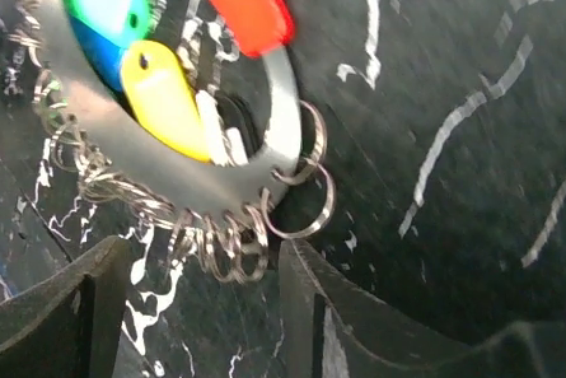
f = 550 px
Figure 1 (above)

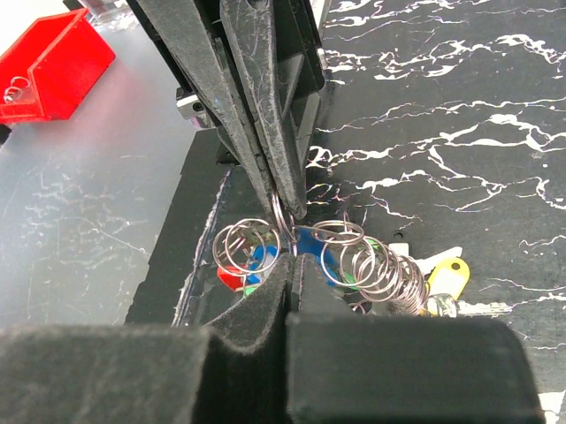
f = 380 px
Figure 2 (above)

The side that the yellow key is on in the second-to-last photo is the left.
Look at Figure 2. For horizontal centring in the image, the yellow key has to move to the left.
